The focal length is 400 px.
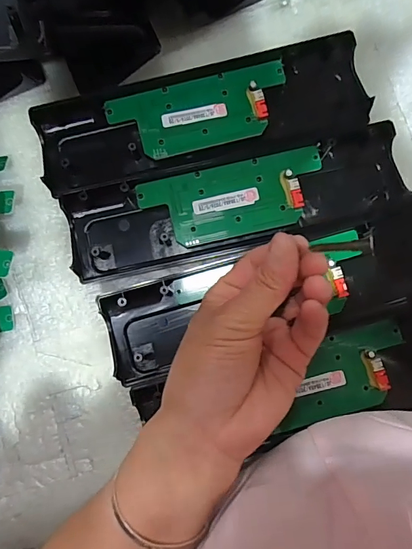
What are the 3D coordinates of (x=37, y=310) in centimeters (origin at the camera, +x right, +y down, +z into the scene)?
(-12.8, 2.7, 30.5)

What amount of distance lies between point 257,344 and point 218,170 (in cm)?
15.4

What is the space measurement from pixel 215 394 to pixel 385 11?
32.5cm

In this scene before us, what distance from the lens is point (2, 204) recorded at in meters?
0.289

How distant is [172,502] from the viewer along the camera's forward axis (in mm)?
203

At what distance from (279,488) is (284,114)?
0.254 meters

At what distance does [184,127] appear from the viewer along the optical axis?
30.4 cm

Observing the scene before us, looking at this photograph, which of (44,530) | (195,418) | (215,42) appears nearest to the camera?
(195,418)

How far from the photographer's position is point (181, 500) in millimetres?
203

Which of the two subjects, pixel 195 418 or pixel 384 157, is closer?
pixel 195 418

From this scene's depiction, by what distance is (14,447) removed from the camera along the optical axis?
0.294 metres

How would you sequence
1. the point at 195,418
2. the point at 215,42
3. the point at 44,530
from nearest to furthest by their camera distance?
the point at 195,418
the point at 44,530
the point at 215,42

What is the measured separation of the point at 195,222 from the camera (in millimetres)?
296

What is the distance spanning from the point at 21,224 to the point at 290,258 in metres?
0.226

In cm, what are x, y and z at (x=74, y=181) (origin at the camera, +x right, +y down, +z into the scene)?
(-10.1, -7.1, 30.6)

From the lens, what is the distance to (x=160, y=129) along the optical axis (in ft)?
0.996

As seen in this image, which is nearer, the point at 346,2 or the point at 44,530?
the point at 44,530

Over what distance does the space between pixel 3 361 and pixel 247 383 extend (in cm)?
20.2

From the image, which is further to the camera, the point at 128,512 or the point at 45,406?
the point at 45,406

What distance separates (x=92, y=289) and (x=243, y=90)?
0.190 metres

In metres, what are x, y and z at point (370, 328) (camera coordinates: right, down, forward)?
(0.117, 0.039, 0.286)

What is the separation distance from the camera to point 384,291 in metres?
0.290

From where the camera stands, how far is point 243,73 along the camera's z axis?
12.03 inches
